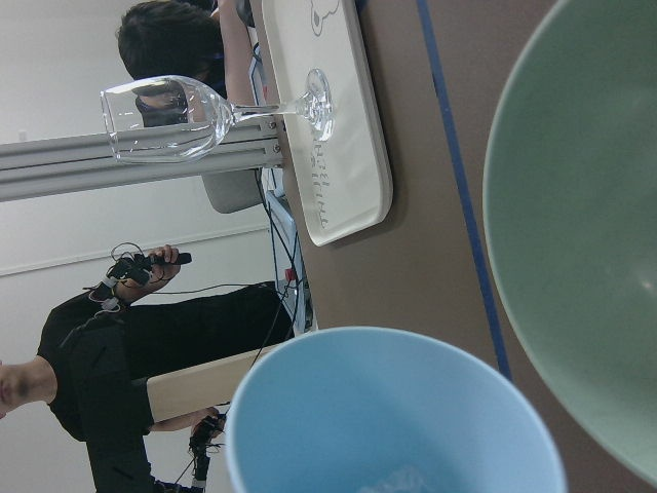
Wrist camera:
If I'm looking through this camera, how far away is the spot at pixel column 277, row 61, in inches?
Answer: It's about 22.2 inches away.
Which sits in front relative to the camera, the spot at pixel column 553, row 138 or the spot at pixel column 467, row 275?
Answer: Going with the spot at pixel column 553, row 138.
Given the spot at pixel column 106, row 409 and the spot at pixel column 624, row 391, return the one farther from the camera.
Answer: It's the spot at pixel column 106, row 409.
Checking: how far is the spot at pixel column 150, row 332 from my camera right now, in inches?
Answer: Somewhere near 59.8 inches.
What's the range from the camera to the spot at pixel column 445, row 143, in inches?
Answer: Estimated at 11.4 inches.
